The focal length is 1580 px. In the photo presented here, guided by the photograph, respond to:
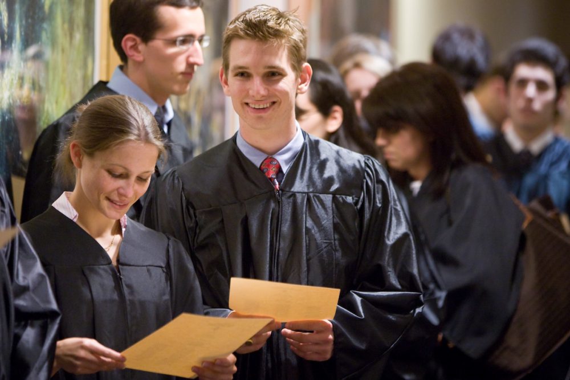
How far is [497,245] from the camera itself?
307 inches

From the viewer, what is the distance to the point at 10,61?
612 cm

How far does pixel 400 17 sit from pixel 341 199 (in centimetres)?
1162

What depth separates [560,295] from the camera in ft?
24.5

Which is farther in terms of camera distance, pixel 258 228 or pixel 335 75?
pixel 335 75

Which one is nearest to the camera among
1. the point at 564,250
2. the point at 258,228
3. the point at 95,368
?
the point at 95,368

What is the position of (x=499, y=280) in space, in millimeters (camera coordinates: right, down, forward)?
(1040, 437, 7653)

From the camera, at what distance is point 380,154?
8297mm

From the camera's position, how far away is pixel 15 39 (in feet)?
20.3

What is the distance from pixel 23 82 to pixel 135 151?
1391 millimetres

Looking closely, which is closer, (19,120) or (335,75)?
(19,120)

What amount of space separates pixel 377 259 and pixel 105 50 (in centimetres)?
233

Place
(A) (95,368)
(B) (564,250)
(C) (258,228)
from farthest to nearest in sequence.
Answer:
(B) (564,250), (C) (258,228), (A) (95,368)

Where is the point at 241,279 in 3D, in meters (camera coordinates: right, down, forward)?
(-0.14, 0.29, 5.10)

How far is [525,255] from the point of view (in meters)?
7.87

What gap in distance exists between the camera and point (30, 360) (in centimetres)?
454

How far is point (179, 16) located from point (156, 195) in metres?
1.38

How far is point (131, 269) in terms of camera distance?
5232mm

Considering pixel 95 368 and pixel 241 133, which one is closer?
pixel 95 368

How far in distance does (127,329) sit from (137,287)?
0.15 meters

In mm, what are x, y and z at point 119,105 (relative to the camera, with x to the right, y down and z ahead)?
(-553, -282, 5271)

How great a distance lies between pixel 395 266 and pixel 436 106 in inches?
93.6

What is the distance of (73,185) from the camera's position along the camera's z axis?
19.4ft
